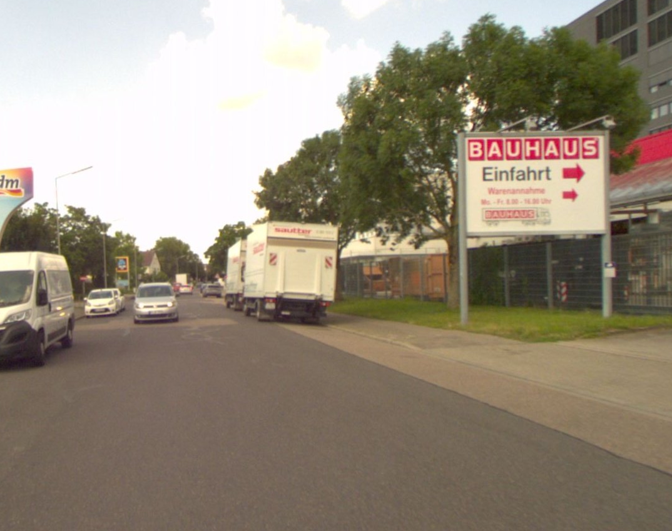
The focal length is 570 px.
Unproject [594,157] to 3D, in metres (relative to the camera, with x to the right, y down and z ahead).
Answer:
(6.70, -2.99, 19.29)

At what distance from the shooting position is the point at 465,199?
18.0 metres

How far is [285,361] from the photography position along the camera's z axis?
469 inches

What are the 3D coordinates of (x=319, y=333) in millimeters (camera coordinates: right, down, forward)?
(-784, 2231, 19324)

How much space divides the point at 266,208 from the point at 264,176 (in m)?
2.07

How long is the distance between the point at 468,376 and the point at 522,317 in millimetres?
9758

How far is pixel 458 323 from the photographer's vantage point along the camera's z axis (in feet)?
65.6

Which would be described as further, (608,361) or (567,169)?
(567,169)

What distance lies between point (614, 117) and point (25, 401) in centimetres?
1887

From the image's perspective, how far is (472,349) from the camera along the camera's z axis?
47.8ft

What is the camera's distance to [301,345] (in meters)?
15.0

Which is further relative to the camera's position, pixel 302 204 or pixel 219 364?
pixel 302 204

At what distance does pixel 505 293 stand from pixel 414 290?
10123mm

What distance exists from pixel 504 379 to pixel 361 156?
42.8 ft

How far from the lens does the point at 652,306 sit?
19.2 metres

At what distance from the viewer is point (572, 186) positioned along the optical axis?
19071mm

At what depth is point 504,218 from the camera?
18499 millimetres

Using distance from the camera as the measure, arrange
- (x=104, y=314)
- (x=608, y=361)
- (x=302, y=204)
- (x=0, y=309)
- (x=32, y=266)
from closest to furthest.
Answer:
1. (x=0, y=309)
2. (x=32, y=266)
3. (x=608, y=361)
4. (x=104, y=314)
5. (x=302, y=204)

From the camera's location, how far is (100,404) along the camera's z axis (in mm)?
7295

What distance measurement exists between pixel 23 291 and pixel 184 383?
515 cm

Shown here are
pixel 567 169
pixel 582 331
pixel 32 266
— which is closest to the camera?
pixel 32 266

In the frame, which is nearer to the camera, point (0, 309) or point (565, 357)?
point (0, 309)

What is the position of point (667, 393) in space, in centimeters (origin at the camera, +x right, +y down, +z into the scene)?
(437, 186, 986)
